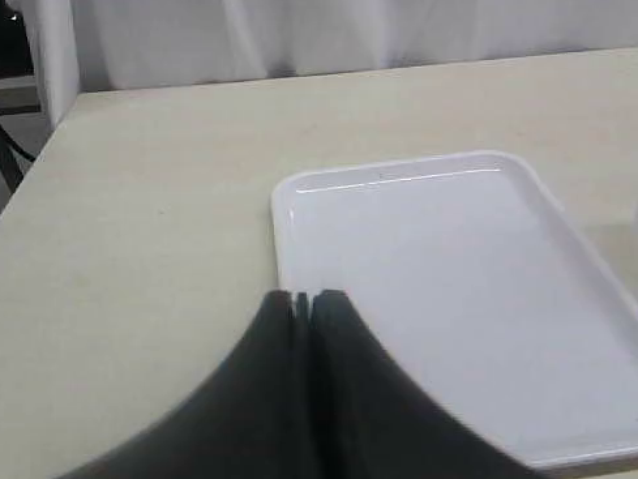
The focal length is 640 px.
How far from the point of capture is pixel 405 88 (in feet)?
2.053

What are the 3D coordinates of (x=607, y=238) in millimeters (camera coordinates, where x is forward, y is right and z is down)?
(428, 190, -1)

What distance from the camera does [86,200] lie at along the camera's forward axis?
50.7cm

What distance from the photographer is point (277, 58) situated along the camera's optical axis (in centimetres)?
65.4

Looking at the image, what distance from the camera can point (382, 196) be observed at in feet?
1.580

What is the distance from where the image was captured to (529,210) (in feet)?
1.487

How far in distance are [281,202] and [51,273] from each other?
0.165m

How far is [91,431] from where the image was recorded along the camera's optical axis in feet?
1.109

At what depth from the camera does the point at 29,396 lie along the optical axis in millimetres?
358

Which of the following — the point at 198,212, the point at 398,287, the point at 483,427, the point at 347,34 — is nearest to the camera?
the point at 483,427

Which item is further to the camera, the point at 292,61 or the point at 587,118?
the point at 292,61

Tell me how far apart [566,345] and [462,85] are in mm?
337

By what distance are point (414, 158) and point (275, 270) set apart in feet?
0.544

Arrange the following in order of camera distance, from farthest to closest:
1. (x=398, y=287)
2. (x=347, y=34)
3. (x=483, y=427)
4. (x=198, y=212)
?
(x=347, y=34), (x=198, y=212), (x=398, y=287), (x=483, y=427)

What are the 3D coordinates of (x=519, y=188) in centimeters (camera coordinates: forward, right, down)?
(47.4, 14.8, -3.8)

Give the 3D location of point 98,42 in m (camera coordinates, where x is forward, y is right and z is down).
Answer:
(0.631, -0.220, -0.197)

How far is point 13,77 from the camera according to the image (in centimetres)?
71.9

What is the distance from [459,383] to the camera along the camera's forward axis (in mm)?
343

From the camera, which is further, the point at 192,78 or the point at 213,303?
the point at 192,78

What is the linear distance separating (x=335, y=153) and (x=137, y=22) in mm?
253

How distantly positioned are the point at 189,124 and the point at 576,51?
1.336 ft

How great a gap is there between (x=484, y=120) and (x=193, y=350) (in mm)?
334

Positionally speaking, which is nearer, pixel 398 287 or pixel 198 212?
pixel 398 287
